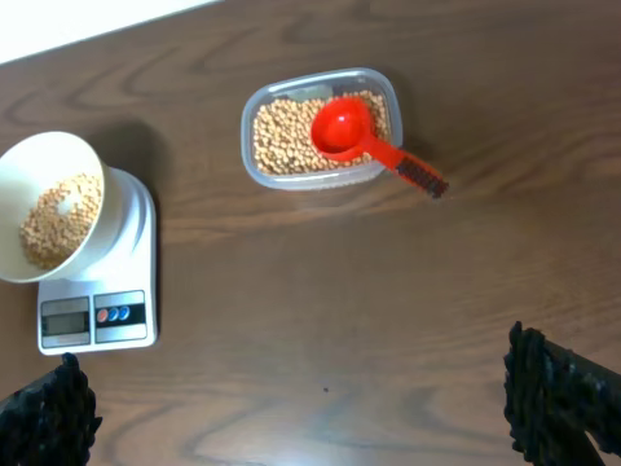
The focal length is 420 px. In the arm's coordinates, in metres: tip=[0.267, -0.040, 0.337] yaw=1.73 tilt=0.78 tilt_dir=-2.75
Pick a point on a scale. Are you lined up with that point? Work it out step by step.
Scale: at (96, 306)
Spot straight below the gripper: (361, 377)
Gap right in the image ≈ -0.298 m
Gap up in the image ≈ 0.076 m
Image right, in the arm's axes = (cos(yaw), sin(yaw)) = (cos(1.73), sin(1.73)) = (-0.159, 0.987)
Image up, in the arm's axes = (-sin(yaw), cos(yaw)) = (-0.987, -0.159)
Move = gap right * image right + gap up * image up = -0.298 * (-0.159, 0.987) + 0.076 * (-0.987, -0.159) = (-0.028, -0.306) m
New position = tip + move = (0.267, -0.040) + (-0.028, -0.306) = (0.239, -0.346) m
Distance to move = sqrt((-0.028)^2 + (-0.306)^2) = 0.307 m
Lined up (within 0.02 m)? 0.307 >= 0.02, so no
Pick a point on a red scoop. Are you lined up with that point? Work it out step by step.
Red scoop: at (343, 131)
Spot straight below the gripper: (361, 377)
Gap right in the image ≈ -0.002 m
Gap up in the image ≈ 0.238 m
Image right, in the arm's axes = (cos(yaw), sin(yaw)) = (cos(1.73), sin(1.73)) = (-0.159, 0.987)
Image up, in the arm's axes = (-sin(yaw), cos(yaw)) = (-0.987, -0.159)
Move = gap right * image right + gap up * image up = -0.002 * (-0.159, 0.987) + 0.238 * (-0.987, -0.159) = (-0.235, -0.040) m
New position = tip + move = (0.267, -0.040) + (-0.235, -0.040) = (0.032, -0.080) m
Distance to move = sqrt((-0.235)^2 + (-0.040)^2) = 0.238 m
Lined up (within 0.02 m)? 0.238 >= 0.02, so no
